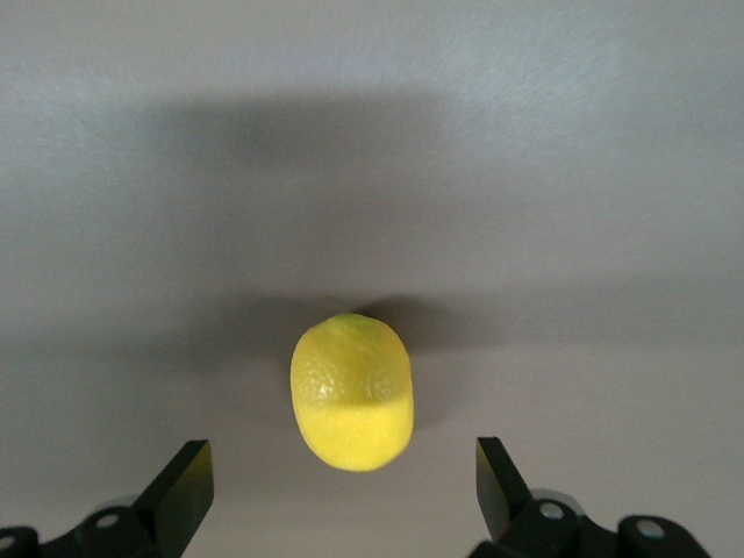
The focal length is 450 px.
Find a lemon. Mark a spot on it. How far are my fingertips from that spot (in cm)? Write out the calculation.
Where the fingertips would meet: at (345, 444), depth ≈ 16.4 cm
Lemon: at (351, 391), depth ≈ 20.8 cm
Ahead = object depth − fingertip depth = 20.8 − 16.4 = 4.4 cm
Right of the fingertips ≈ 0.0 cm
Down from the fingertips ≈ -0.9 cm
Straight-line distance = √(ahead² + right² + down²) = √(4.4² + 0.0² + (-0.9)²) = 4.5 cm
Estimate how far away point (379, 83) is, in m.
0.21
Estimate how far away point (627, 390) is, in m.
0.26
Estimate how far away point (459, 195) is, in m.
0.23
